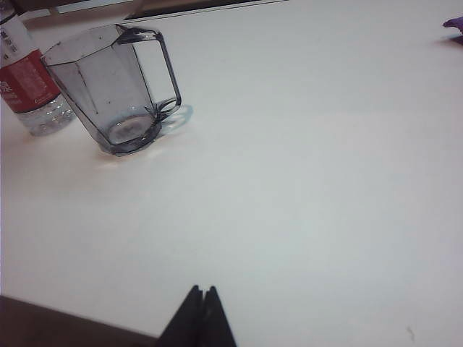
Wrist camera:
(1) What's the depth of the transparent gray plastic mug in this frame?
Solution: 27.3 cm
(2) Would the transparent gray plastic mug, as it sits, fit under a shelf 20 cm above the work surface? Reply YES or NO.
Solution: YES
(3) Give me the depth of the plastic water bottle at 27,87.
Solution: 36.5 cm
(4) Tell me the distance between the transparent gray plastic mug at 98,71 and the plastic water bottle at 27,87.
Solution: 15.0 cm
